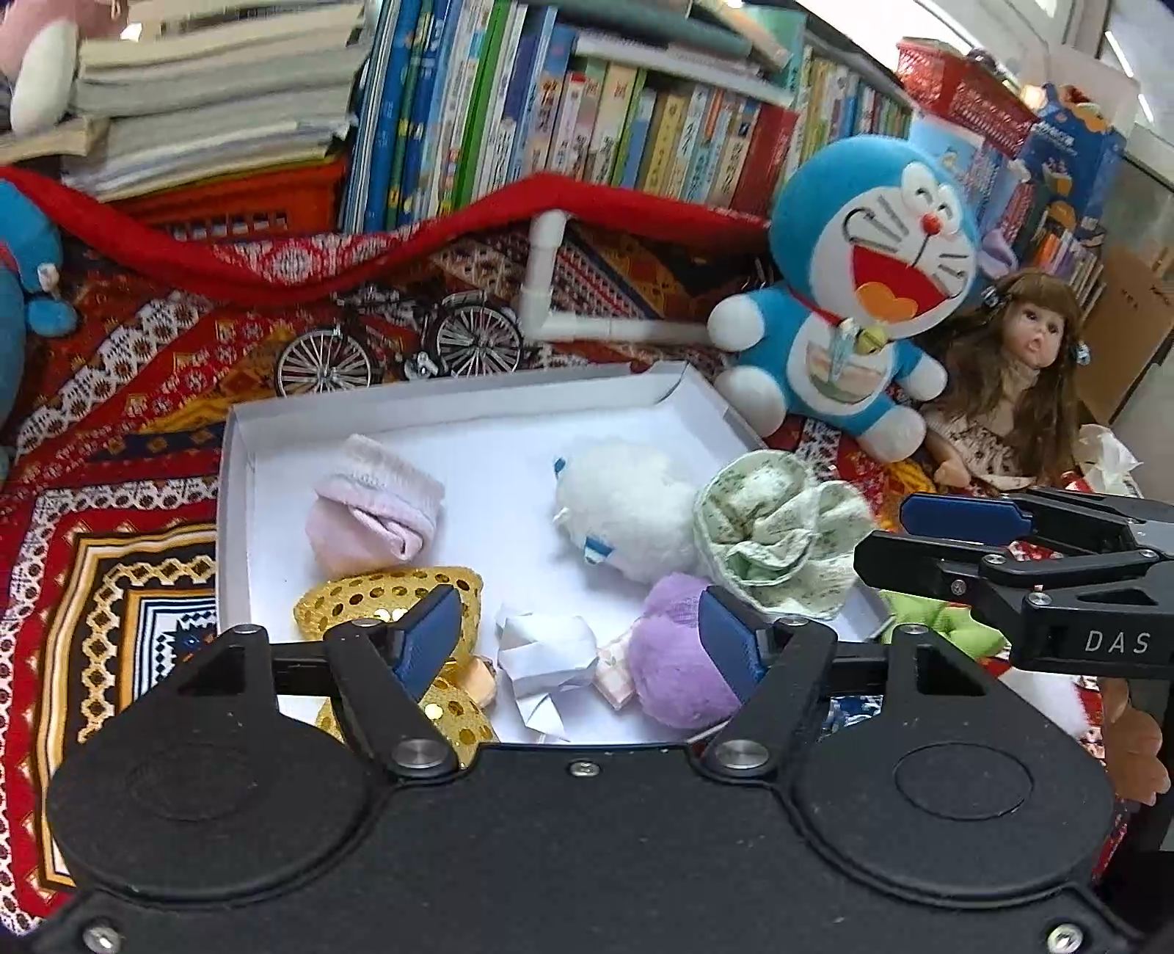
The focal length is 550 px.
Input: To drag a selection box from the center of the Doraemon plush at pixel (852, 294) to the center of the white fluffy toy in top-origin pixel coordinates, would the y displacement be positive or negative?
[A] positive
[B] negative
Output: [A]
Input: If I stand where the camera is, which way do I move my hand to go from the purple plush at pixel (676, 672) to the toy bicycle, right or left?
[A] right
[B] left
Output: [B]
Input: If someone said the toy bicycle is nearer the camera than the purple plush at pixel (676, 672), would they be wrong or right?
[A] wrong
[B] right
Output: [A]
